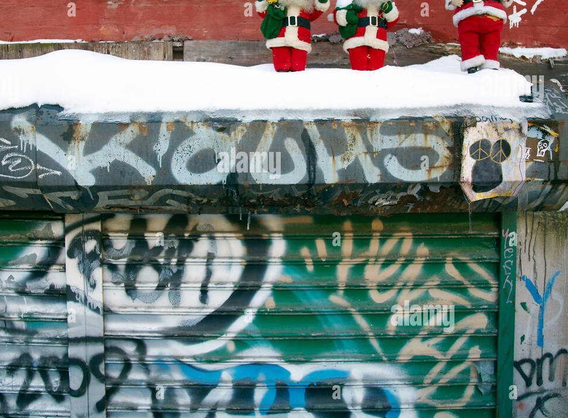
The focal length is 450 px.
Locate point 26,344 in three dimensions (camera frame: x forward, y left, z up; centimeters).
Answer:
(312, 182, -96)

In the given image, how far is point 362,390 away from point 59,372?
7.06ft

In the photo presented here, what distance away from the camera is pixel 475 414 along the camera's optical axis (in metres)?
3.46

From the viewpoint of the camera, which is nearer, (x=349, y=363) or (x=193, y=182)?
(x=193, y=182)

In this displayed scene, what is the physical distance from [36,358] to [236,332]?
1.43 meters

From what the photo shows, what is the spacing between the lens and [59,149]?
2.61 meters

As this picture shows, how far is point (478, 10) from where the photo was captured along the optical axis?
10.00 ft

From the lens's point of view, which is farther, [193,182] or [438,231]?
[438,231]

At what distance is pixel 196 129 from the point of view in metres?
2.65

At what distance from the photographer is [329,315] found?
10.8 ft

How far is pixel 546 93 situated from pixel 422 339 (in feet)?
6.07

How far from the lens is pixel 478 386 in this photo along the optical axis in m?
3.43

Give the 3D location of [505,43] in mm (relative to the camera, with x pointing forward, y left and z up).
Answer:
(3569, -1692, 1273)

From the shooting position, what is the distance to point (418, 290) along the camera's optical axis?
333 centimetres

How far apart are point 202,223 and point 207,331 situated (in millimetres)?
754

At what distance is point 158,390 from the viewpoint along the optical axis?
10.5 feet

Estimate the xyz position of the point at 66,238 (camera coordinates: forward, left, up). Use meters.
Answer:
(3.06, 1.52, -0.21)

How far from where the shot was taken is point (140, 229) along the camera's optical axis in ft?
10.2

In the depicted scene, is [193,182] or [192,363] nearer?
[193,182]

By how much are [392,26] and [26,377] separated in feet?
12.3

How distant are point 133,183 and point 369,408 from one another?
2.26m
